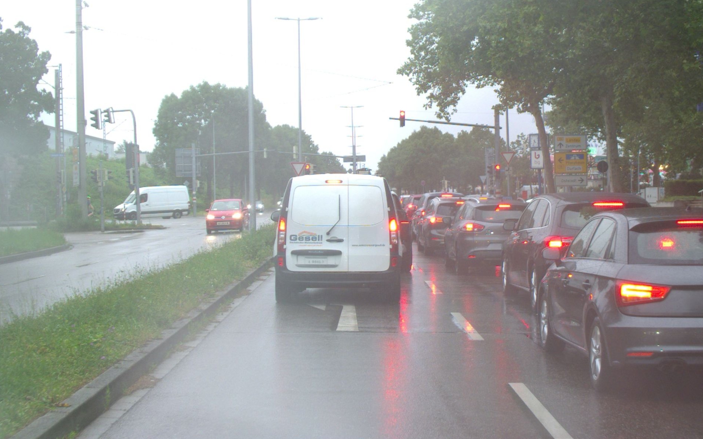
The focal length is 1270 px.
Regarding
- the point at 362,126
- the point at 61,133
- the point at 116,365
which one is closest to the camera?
the point at 116,365

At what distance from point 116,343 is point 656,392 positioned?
14.1ft

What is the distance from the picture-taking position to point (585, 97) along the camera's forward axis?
144ft

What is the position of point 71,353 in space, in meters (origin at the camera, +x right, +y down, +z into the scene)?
(-2.29, 1.09, 10.34)

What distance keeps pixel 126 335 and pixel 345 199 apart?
19.7 feet

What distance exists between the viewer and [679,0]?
30282mm

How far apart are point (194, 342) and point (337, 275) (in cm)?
439

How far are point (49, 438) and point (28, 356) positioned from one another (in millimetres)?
3337

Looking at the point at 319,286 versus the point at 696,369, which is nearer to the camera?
the point at 696,369

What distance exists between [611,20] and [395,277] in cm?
1887

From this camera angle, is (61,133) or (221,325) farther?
(61,133)

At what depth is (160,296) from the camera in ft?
48.6

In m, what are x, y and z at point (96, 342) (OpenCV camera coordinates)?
(-2.03, 0.97, 10.12)

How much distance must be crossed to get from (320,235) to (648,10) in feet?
63.4

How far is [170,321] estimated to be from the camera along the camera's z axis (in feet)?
41.8

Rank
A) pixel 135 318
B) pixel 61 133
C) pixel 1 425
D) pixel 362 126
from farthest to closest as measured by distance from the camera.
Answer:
1. pixel 61 133
2. pixel 362 126
3. pixel 135 318
4. pixel 1 425

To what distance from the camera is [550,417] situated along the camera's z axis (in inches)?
345

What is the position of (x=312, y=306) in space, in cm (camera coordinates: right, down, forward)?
(-52, 116, 1702)

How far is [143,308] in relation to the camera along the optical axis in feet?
42.9

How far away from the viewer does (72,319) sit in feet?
41.1

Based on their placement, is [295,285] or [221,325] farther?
[295,285]

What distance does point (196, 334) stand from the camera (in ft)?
43.0

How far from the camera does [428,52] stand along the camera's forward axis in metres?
61.9
